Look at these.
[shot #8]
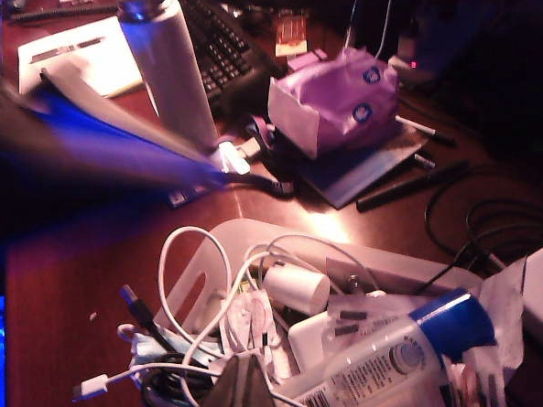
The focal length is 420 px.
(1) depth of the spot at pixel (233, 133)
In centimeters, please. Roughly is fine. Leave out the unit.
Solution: 56
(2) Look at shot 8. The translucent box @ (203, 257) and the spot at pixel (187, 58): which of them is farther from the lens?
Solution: spot at pixel (187, 58)
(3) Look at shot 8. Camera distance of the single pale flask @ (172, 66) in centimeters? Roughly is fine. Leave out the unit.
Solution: 45
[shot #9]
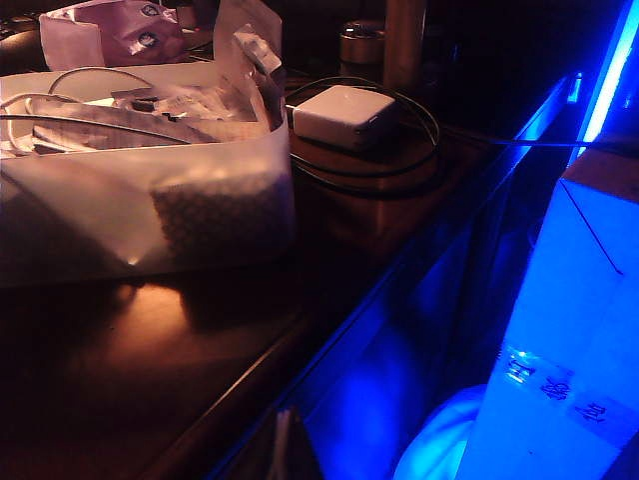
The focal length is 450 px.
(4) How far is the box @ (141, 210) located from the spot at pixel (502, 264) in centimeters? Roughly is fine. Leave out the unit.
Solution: 98
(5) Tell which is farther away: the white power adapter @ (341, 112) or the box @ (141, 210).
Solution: white power adapter
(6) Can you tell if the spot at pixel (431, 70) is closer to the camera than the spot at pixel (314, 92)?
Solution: yes
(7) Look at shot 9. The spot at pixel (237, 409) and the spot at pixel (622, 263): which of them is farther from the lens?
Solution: spot at pixel (622, 263)
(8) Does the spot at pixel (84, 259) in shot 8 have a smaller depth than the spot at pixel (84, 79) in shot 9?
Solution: no
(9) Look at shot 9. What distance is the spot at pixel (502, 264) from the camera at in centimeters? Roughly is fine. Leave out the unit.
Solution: 108
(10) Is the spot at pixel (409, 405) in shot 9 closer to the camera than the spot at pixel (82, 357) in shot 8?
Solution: no
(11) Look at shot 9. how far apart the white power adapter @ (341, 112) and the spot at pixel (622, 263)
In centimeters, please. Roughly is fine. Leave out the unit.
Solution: 25
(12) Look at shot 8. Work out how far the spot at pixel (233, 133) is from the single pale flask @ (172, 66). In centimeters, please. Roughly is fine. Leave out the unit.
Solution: 13
